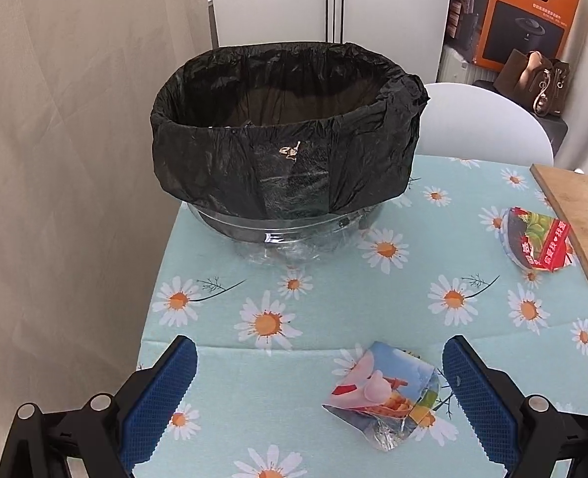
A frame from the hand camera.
Which sits in front relative to the camera, the brown bag @ x=543, y=83 or the crumpled blue snack wrapper @ x=384, y=394?
Answer: The crumpled blue snack wrapper
Which sits in front relative to the camera, the black liner @ x=287, y=128 or the spot at pixel x=93, y=141?
Answer: The black liner @ x=287, y=128
Which sits in front relative to the camera, the spot at pixel x=359, y=185 or the spot at pixel x=127, y=221?
Answer: The spot at pixel x=359, y=185
Which sits in front relative to the camera, the spot at pixel x=257, y=331 or the spot at pixel x=391, y=427?
Answer: The spot at pixel x=391, y=427
camera to the spot at pixel x=295, y=328 distance pls
Answer: 293mm
Find the depth of the spot at pixel x=459, y=457.
Answer: 195mm
